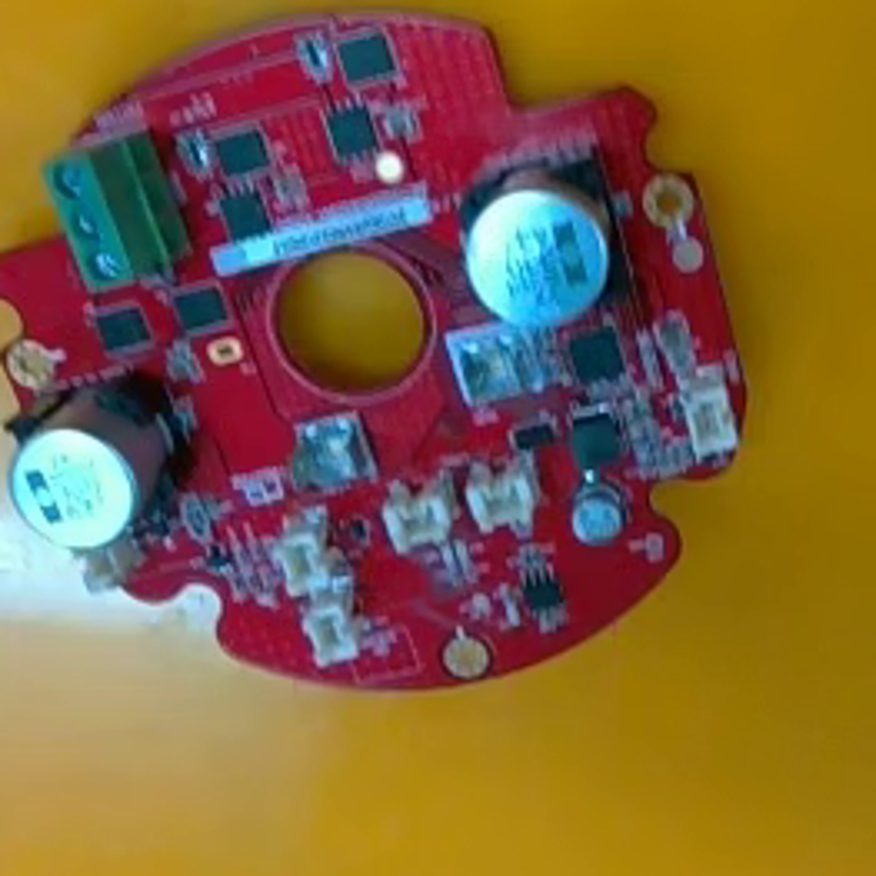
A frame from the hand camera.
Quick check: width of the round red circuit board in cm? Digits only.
9.1
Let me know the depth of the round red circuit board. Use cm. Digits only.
16.9
